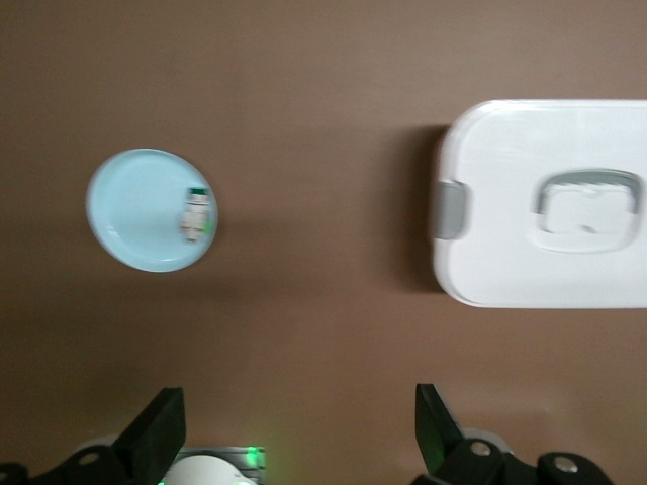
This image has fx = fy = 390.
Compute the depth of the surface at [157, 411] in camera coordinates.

129 mm

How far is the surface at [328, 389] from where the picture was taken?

672 mm

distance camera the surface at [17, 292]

623 mm

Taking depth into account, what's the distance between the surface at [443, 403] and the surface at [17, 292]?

727 mm

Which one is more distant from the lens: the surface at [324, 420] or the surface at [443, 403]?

the surface at [324, 420]

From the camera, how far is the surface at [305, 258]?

612 mm

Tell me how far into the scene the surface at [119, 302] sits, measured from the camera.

629 mm

